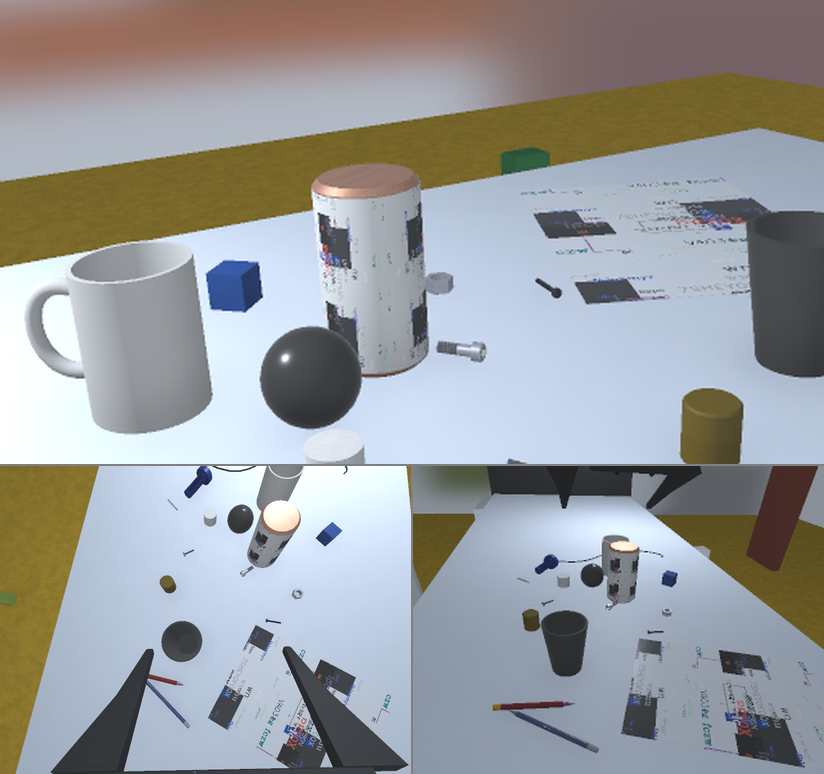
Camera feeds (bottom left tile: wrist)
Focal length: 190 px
How far is the can located at (273, 533) from my fingertips? No need to be exact.
roughly 10 inches
How long is a straight line from the fingertips to the cup located at (182, 641)? No need to be exact.
roughly 10 inches
Give me the fingertip distance to the cylinder located at (167, 584). No need to be exact.
roughly 11 inches
Moving forward 2 inches along where it's aimed, does the hand stay short of the sheet of paper? Yes or no?
yes
